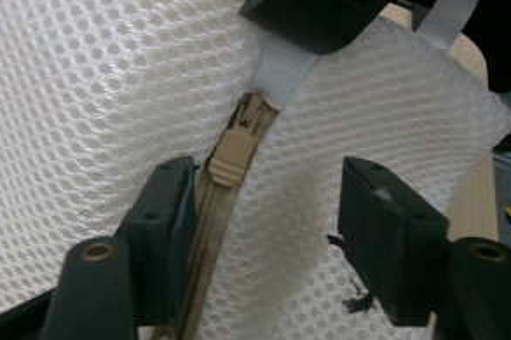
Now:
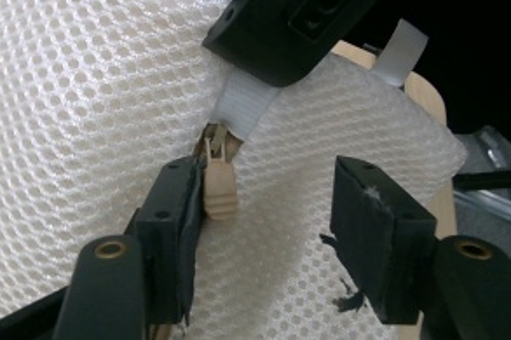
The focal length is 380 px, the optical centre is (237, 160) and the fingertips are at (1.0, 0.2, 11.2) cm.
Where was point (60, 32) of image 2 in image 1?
[89, 0]
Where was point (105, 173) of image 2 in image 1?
[139, 146]
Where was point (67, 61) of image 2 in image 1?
[99, 32]
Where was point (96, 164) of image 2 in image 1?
[131, 138]
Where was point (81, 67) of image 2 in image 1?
[113, 37]
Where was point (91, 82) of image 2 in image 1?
[124, 53]
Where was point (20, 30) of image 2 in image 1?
out of view
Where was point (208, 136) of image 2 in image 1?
[243, 105]
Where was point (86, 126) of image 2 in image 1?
[120, 99]
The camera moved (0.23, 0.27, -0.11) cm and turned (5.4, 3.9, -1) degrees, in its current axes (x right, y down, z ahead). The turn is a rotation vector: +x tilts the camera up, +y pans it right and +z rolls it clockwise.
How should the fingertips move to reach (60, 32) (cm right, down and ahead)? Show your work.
Match in image 1: (89, 0)
Lens distortion: small
Without the rotation = (89, 0) rotated by (-5.4, -3.9, 1) degrees = (67, 34)
Shift in x = 67 − 60 = 7 px, too small to triangulate
Estimated depth ≈ 12.2 cm
Right of the camera = (x − centre x) × depth / focal length = (60 − 237) × 12.2 / 380 = -5.7 cm
Down from the camera = (y − centre y) × depth / focal length = (32 − 160) × 12.2 / 380 = -4.1 cm
From the fingertips = (right, down, depth) − fingertips = (-5.7, -4.1, 12.2) − (1.0, 0.2, 11.2) = (-6.7, -4.3, 1.0) cm
Between the fingers? no
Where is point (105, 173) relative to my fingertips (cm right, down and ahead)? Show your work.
Match in image 1: (139, 146)
Lens distortion: small
Without the rotation = (139, 146) rotated by (-5.4, -3.9, 1) degrees = (111, 180)
Shift in y = 180 − 173 = 7 px, too small to triangulate
Estimated depth ≈ 12.4 cm
Right of the camera = (x − centre x) × depth / focal length = (105 − 237) × 12.4 / 380 = -4.3 cm
Down from the camera = (y − centre y) × depth / focal length = (173 − 160) × 12.4 / 380 = 0.4 cm
From the fingertips = (right, down, depth) − fingertips = (-4.3, 0.4, 12.4) − (1.0, 0.2, 11.2) = (-5.3, 0.2, 1.2) cm
Between the fingers? no
